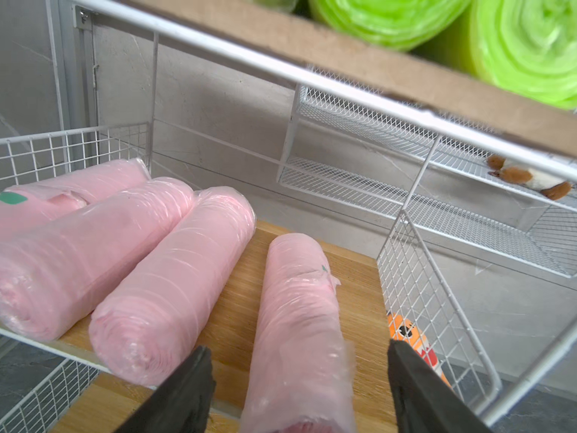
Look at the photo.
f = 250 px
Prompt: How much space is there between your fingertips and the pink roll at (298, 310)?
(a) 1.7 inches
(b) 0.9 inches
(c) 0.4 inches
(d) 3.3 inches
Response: (a)

